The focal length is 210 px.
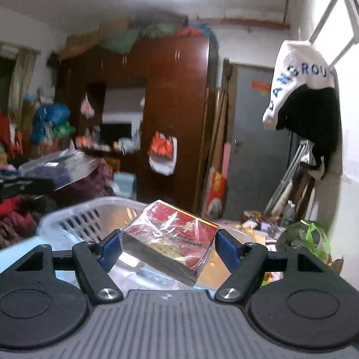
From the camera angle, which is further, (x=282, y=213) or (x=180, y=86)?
(x=180, y=86)

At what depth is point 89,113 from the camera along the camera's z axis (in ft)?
9.744

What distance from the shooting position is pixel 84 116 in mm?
2914

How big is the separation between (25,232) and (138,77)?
7.629 ft

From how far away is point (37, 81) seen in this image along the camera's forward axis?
2813 mm

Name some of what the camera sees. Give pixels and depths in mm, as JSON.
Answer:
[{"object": "white basket", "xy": [84, 218], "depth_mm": 321}]

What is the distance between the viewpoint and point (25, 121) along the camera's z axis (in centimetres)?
274.0

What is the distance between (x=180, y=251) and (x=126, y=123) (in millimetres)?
3028

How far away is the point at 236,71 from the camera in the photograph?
7.835ft

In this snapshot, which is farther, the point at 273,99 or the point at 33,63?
the point at 33,63

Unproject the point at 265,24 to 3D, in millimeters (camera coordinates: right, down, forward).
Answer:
(1244, -2197, 2115)

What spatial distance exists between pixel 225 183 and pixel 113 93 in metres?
2.308

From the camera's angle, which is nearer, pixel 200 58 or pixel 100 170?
pixel 100 170

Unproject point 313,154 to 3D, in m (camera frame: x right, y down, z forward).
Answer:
(0.765, -0.145, 0.989)

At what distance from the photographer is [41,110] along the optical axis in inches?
104.26

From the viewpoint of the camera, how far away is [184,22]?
231.2 cm

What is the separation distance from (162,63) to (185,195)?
5.494 feet

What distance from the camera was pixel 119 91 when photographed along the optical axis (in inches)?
120.67
